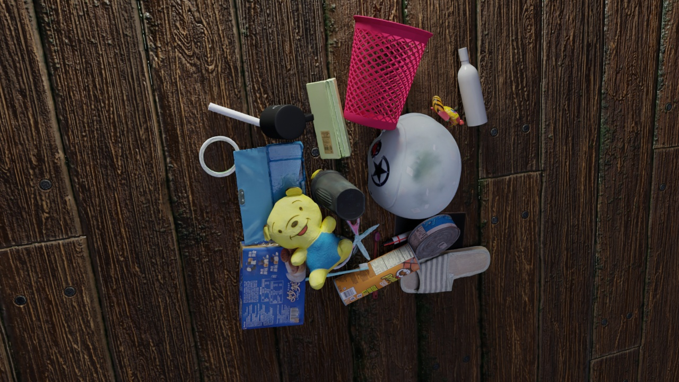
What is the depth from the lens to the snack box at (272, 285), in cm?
119.8
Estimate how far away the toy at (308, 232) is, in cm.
113.3
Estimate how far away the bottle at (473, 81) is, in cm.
124.6
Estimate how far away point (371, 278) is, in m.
1.21
